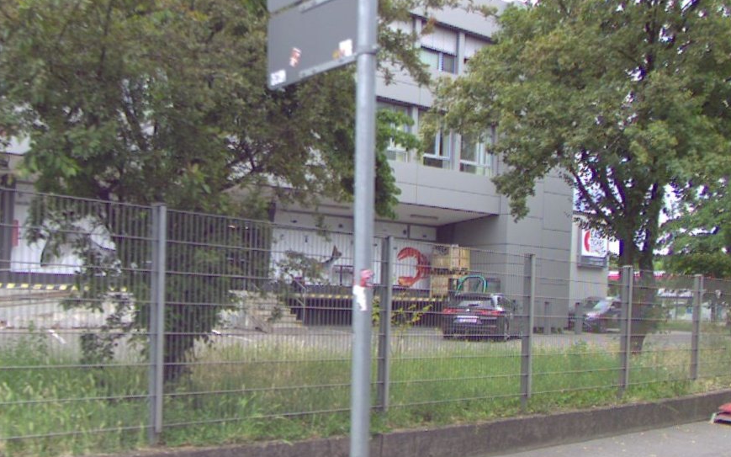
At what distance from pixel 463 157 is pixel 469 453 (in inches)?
1056

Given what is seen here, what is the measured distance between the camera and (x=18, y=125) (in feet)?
18.0

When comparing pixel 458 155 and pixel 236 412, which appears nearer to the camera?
pixel 236 412

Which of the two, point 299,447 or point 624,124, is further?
point 624,124

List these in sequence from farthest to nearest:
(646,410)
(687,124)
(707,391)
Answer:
(687,124), (707,391), (646,410)

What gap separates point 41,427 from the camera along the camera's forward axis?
4.96 meters

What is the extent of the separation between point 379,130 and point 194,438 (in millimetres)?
2909

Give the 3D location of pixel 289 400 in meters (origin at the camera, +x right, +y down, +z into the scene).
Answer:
(-0.68, 1.49, 7.51)

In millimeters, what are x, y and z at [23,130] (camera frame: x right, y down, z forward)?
(-2119, -610, 5012)

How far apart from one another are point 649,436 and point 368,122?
8.02m

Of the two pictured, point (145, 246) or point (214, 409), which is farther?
point (145, 246)

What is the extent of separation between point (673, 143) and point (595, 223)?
2210 millimetres

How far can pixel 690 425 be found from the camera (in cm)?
1176

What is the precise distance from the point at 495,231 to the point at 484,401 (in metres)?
26.9

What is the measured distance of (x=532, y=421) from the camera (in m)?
8.91

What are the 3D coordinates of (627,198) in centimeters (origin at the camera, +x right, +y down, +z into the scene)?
(457, -46, 1660)

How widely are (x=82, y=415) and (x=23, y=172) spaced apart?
65.5 inches

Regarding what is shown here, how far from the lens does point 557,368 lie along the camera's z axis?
11.6 metres

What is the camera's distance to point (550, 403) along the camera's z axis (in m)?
9.48

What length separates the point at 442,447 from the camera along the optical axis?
7661mm

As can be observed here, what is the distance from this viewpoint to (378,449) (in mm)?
6931

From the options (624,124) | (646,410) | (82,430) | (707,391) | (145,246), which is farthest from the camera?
(624,124)

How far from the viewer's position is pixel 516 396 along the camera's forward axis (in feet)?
31.7
